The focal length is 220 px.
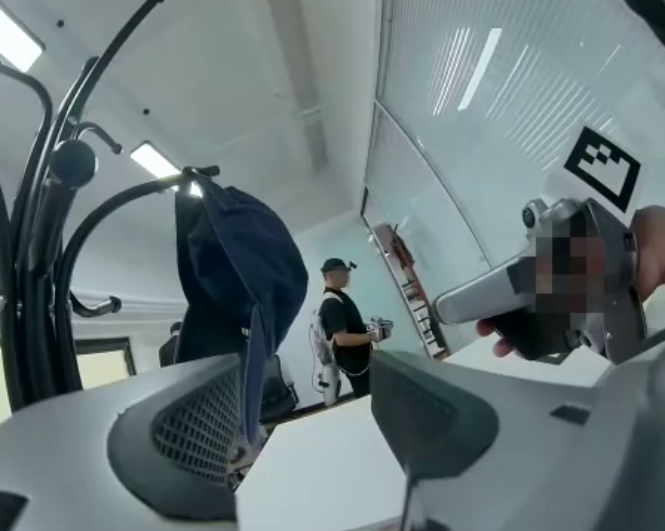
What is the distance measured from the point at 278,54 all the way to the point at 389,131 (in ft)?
4.402

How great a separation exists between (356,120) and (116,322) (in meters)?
3.338

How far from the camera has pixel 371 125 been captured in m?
1.571

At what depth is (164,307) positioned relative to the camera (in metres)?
2.508

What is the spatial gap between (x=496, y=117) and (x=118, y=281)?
360.2 centimetres

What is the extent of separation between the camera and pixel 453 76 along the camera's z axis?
74.0 cm

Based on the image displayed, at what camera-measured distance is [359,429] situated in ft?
2.038

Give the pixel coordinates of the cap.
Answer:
(233, 273)

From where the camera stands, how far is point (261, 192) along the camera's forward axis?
133.65 inches

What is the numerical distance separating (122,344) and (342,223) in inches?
141.25

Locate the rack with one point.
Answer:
(39, 294)

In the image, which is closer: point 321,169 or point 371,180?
point 371,180

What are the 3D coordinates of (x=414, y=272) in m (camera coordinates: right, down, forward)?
(0.765, 0.068, 2.042)

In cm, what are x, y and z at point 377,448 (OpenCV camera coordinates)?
(12.1, 46.4, 48.7)

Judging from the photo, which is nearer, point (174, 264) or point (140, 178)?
point (140, 178)

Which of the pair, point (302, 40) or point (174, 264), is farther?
point (174, 264)

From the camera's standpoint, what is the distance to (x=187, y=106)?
1.580 m

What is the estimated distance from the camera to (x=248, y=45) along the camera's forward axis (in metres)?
1.319

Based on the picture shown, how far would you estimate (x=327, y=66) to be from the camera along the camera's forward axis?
1.579 meters
